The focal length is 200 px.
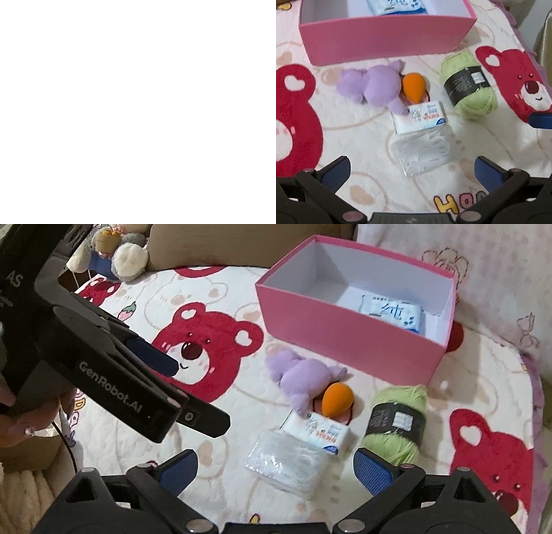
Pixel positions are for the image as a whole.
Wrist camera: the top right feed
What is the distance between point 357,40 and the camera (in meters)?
0.28

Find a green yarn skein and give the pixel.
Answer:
(470, 87)

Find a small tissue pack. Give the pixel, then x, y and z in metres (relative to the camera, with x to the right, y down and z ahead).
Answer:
[422,118], at (0.013, 0.009, 0.310)

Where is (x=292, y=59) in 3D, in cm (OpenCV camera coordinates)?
(-22.0, -9.4, 30.5)

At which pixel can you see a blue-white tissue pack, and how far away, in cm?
(394, 3), 38.0 cm

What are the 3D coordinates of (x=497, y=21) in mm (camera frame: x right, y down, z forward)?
(221, -238, 457)

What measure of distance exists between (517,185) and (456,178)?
0.770 ft

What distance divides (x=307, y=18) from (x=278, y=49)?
0.288 ft

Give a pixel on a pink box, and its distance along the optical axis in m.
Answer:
(382, 42), 0.303 m

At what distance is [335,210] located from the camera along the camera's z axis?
6.0 centimetres

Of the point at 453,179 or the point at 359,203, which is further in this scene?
the point at 453,179

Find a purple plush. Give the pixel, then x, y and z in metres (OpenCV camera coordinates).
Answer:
(376,85), at (-0.056, -0.039, 0.298)

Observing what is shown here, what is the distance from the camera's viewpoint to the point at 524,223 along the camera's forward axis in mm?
49

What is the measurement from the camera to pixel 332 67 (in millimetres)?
324

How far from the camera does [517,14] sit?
0.54 m

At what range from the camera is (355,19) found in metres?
0.24

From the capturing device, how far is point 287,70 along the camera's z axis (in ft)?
0.97

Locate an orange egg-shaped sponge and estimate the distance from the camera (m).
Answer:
[414, 87], 0.317 m

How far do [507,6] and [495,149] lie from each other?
17.73 inches

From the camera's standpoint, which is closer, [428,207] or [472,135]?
[428,207]

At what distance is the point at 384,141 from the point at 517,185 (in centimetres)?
24.0

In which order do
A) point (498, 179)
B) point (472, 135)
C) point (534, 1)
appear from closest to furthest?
point (498, 179) → point (472, 135) → point (534, 1)

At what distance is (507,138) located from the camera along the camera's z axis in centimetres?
34.6
